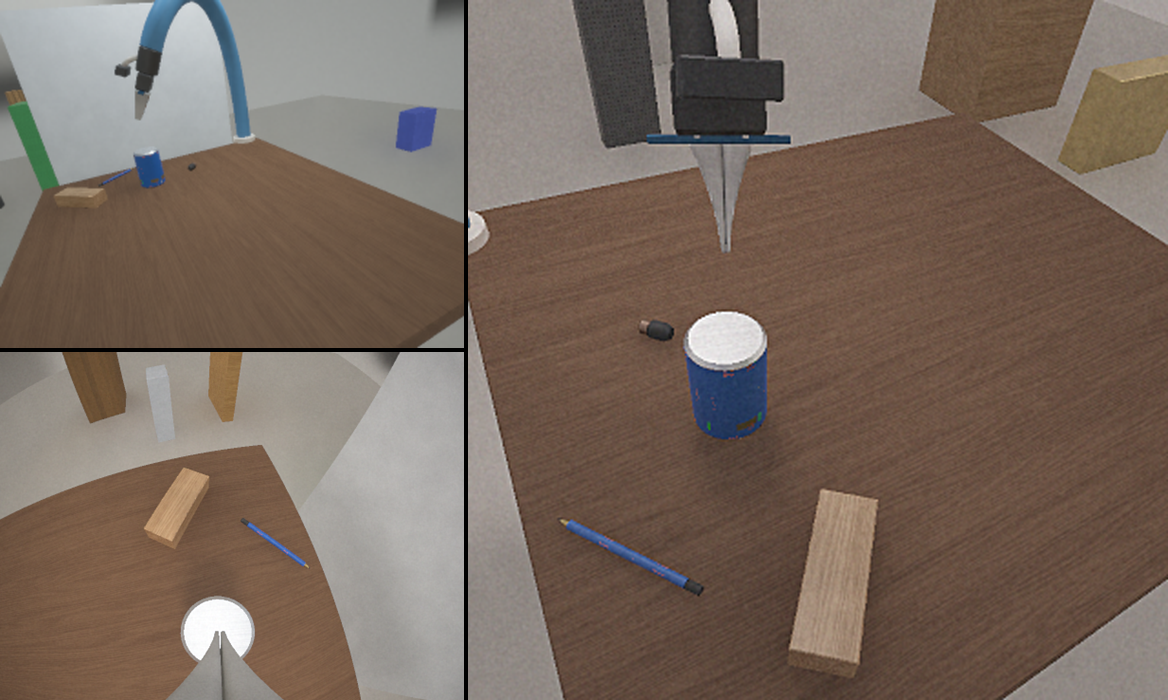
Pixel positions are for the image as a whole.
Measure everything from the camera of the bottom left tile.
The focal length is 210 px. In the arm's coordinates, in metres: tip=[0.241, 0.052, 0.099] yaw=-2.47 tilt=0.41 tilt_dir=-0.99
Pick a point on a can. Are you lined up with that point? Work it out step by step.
Can: at (217, 620)
Where the gripper would land: (214, 633)
Gap right in the picture ≈ 0.003 m
Gap up in the picture ≈ 0.015 m
Picture right, in the arm's axes = (cos(yaw), sin(yaw)) = (cos(-2.47), sin(-2.47)) = (-0.783, -0.622)
Picture up, in the arm's axes = (-sin(yaw), cos(yaw)) = (0.622, -0.783)
Move = gap right × picture right + gap up × picture up = 0.003 × (-0.783, -0.622) + 0.015 × (0.622, -0.783) = (0.007, -0.014) m
Goal = tip + move = (0.241, 0.052) + (0.007, -0.014) = (0.248, 0.038) m
Distance to move = √(0.007² + (-0.014)²) = 0.016 m
Lined up (within 0.02 m)? 0.016 < 0.02, so yes
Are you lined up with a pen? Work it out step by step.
Pen: at (274, 543)
Where the gripper would land: (214, 633)
Gap right in the picture ≈ 0.101 m
Gap up in the picture ≈ 0.138 m
Picture right, in the arm's axes = (cos(yaw), sin(yaw)) = (cos(-2.47), sin(-2.47)) = (-0.783, -0.622)
Picture up, in the arm's axes = (-sin(yaw), cos(yaw)) = (0.622, -0.783)
Move = gap right × picture right + gap up × picture up = 0.101 × (-0.783, -0.622) + 0.138 × (0.622, -0.783) = (0.007, -0.171) m
Goal = tip + move = (0.241, 0.052) + (0.007, -0.171) = (0.248, -0.119) m
Distance to move = √(0.007² + (-0.171)²) = 0.171 m
Lined up (within 0.02 m)? 0.171 ≥ 0.02, so no
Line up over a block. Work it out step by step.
Block: at (177, 508)
Where the gripper would land: (214, 633)
Gap right in the picture ≈ -0.057 m
Gap up in the picture ≈ 0.181 m
Picture right, in the arm's axes = (cos(yaw), sin(yaw)) = (cos(-2.47), sin(-2.47)) = (-0.783, -0.622)
Picture up, in the arm's axes = (-sin(yaw), cos(yaw)) = (0.622, -0.783)
Move = gap right × picture right + gap up × picture up = -0.057 × (-0.783, -0.622) + 0.181 × (0.622, -0.783) = (0.157, -0.106) m
Goal = tip + move = (0.241, 0.052) + (0.157, -0.106) = (0.398, -0.054) m
Distance to move = √(0.157² + (-0.106)²) = 0.189 m
Lined up to begin with (within 0.02 m)? 0.189 ≥ 0.02, so no
